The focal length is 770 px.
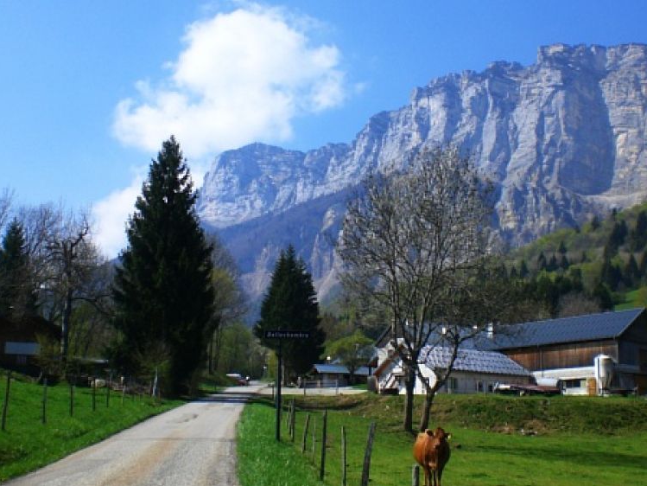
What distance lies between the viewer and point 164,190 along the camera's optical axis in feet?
171

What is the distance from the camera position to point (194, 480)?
17002 millimetres

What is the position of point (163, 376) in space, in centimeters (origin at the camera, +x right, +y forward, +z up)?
(-985, 4786, -824)

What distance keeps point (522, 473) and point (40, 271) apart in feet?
146

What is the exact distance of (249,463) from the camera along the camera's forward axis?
64.6ft

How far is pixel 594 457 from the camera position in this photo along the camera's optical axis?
31372mm

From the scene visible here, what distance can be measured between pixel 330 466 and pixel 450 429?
796 inches

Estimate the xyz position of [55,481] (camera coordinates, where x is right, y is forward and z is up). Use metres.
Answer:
(-5.63, 16.40, -5.01)

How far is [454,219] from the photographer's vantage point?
116 ft

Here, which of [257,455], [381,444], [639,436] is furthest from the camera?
[639,436]

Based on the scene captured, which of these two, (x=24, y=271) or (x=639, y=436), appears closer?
(x=639, y=436)

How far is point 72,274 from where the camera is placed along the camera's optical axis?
54351 mm

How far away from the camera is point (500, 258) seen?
34891 millimetres

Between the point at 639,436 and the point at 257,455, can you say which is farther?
the point at 639,436

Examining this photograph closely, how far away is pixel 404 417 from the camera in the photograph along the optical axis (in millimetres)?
40699

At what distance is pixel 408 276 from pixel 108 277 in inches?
1732

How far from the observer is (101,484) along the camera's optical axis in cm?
1601

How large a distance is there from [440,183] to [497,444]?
39.8 ft

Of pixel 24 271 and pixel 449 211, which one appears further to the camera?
pixel 24 271

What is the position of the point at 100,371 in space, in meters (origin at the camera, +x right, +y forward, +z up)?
(-15.05, 52.55, -8.67)

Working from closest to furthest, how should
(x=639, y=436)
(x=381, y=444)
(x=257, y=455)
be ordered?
(x=257, y=455)
(x=381, y=444)
(x=639, y=436)

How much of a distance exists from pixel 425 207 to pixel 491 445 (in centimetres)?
1104

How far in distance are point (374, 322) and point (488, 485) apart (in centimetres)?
1751
